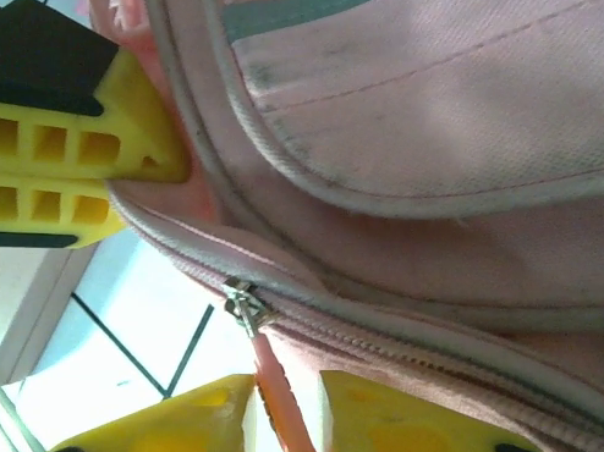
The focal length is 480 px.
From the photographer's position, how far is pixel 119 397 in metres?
0.257

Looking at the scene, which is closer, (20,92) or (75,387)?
(20,92)

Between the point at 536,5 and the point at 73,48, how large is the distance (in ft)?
0.364

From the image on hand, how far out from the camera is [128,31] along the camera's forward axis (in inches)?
5.92

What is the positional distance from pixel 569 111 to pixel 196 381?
0.197 metres

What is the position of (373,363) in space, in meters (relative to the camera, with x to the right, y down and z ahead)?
(0.014, 0.028, 0.098)

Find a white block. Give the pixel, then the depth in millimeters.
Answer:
[6, 312], 261 millimeters

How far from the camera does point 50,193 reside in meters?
0.132

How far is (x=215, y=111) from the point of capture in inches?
5.03

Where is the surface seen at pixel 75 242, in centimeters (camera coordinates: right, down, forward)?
(-6.9, 0.5, 14.2)

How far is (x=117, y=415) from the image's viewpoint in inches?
10.17

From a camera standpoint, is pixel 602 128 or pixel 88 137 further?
pixel 88 137

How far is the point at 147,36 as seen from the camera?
5.74 inches

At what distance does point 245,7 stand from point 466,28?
0.052 m

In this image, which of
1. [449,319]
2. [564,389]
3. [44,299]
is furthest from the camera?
[44,299]

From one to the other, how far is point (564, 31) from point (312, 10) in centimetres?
5.3

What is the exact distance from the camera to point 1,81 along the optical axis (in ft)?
0.333

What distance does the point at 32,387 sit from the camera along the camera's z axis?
29.6 centimetres
